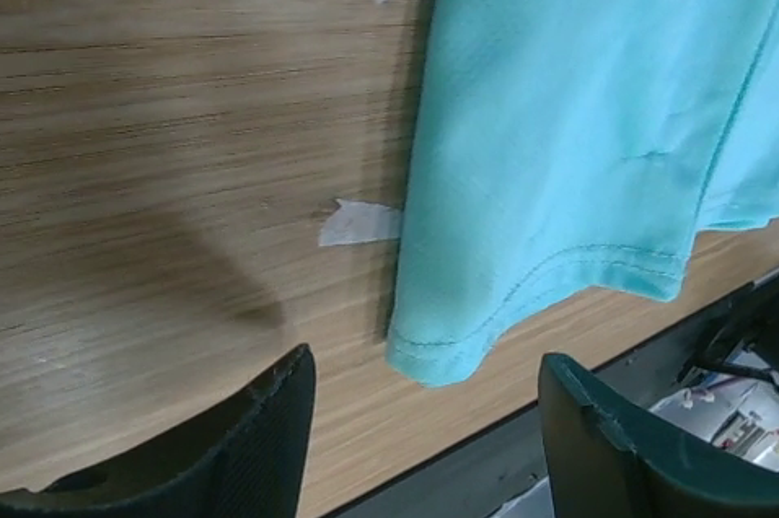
fingertips to the fabric located at (651, 56), forward component along the gripper's pointing direction only?
=> 58 millimetres
Figure out whether the fabric located at (651, 56) lies left or right of the hand.
=> right
